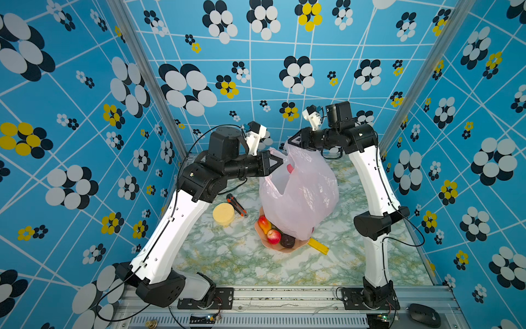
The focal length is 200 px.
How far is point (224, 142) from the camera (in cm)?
42.0
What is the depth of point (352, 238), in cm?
90.1
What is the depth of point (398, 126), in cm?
106.3
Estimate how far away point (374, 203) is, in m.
0.529
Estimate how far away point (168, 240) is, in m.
0.387
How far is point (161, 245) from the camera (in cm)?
38.8
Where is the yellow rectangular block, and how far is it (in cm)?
(320, 247), 86.7 cm
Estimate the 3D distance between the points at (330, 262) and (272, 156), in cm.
55.8
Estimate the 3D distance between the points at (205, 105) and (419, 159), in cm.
105.5
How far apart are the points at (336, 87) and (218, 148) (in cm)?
75.8
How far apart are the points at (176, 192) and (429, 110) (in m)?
1.050
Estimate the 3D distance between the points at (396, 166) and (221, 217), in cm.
95.8
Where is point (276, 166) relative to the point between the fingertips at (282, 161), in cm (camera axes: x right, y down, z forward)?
-1.8, 1.7, -2.1
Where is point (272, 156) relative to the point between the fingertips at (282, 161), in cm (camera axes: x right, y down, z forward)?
-2.8, -1.1, -3.2
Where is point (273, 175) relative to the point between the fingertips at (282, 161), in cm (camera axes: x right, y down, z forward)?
-2.7, 4.2, -2.2
